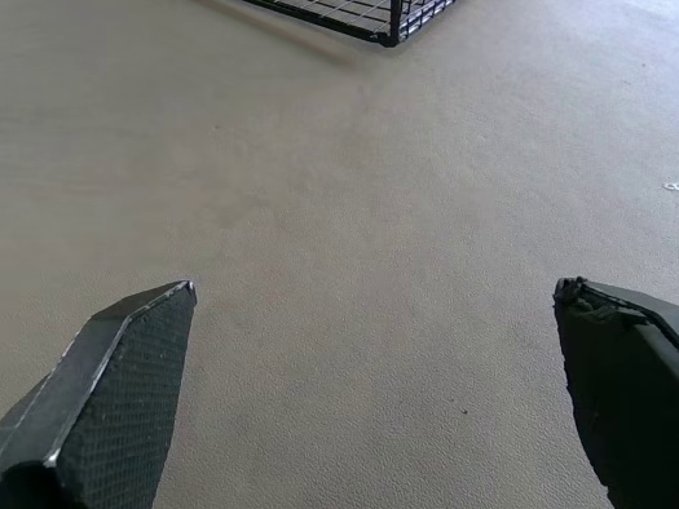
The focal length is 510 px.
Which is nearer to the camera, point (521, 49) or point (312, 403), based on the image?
point (312, 403)

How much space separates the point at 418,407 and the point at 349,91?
136 millimetres

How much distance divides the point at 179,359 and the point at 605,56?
25.0 cm

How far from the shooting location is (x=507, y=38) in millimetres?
251

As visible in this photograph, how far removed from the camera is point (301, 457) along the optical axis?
113 mm

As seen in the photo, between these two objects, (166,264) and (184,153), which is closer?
(166,264)

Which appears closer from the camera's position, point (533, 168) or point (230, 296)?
point (230, 296)

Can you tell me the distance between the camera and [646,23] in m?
0.28

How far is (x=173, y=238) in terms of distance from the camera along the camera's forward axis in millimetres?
149

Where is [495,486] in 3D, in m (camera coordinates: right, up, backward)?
(0.034, -0.050, -0.112)

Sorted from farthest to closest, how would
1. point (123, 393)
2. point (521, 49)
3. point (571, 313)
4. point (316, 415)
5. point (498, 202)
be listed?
point (521, 49), point (498, 202), point (316, 415), point (571, 313), point (123, 393)

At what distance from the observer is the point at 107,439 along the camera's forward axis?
0.208 ft

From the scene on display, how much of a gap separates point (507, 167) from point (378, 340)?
0.293 feet

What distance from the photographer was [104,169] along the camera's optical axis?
16.6 centimetres

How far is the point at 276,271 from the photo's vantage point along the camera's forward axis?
0.14 meters

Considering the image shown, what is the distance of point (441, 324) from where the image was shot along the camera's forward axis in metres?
0.14

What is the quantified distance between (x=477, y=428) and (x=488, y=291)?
0.04 metres

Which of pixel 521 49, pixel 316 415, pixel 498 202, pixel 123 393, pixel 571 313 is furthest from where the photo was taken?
pixel 521 49

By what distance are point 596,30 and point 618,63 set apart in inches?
1.32

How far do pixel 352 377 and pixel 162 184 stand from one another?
89 millimetres

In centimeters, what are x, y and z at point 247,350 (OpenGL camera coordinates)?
(-2.3, -2.4, -12.8)

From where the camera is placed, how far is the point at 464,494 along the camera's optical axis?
0.364 ft

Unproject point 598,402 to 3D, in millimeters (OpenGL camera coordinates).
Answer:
(42, -24, -83)
